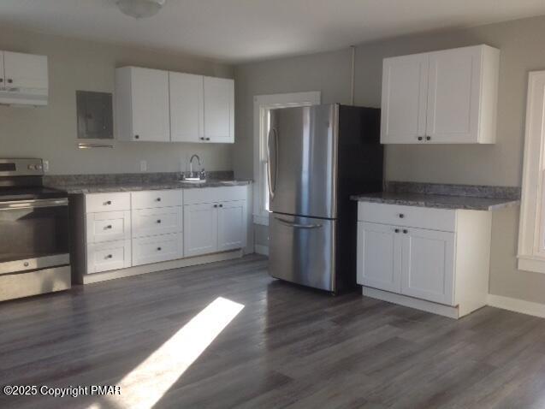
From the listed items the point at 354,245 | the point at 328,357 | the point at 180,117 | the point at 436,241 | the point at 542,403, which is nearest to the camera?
the point at 542,403

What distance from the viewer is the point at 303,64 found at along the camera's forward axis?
18.1 ft

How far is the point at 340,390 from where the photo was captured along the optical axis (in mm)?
2718

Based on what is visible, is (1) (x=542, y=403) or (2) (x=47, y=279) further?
(2) (x=47, y=279)

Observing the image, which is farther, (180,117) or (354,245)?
(180,117)

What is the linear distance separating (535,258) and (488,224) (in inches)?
16.4

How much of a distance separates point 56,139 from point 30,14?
1.22 metres

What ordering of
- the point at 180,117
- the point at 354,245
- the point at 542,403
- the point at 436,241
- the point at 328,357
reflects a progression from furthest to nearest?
the point at 180,117 → the point at 354,245 → the point at 436,241 → the point at 328,357 → the point at 542,403

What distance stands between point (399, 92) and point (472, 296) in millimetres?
1717

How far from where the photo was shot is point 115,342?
3335 mm

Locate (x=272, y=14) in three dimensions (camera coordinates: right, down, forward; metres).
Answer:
(0.00, -1.42, 3.88)

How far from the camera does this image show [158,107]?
17.3 feet

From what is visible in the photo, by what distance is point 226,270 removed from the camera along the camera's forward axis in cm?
528

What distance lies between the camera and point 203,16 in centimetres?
396

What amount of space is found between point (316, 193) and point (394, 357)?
1670 mm

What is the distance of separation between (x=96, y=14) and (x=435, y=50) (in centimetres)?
277

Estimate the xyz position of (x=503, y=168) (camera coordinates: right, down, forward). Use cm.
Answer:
(180, -28, 406)

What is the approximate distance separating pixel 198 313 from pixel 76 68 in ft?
8.79

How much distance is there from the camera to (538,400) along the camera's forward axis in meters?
2.65

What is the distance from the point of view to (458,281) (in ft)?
12.5

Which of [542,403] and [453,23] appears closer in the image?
[542,403]

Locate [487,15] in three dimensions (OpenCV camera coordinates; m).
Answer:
(1.59, -1.39, 3.85)

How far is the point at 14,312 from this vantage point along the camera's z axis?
3908mm
